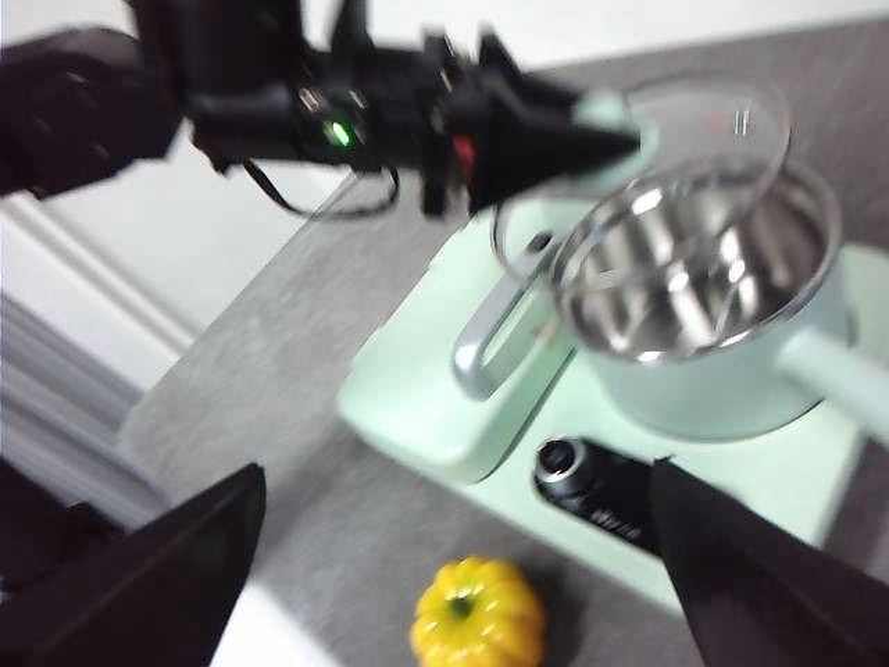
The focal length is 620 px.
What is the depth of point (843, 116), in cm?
55.7
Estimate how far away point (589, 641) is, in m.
0.383
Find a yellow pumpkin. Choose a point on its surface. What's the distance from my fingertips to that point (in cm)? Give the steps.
Where the fingertips would meet: at (460, 482), depth ≈ 12.3 cm
Yellow pumpkin: at (479, 612), depth ≈ 37.4 cm
Ahead = object depth - fingertip depth = 37.4 - 12.3 = 25.1 cm
Right of the fingertips ≈ 1.3 cm
Down from the fingertips ≈ 13.7 cm
Total distance = √(ahead² + right² + down²) = √(25.1² + 1.3² + 13.7²) = 28.6 cm
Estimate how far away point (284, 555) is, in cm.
55.6
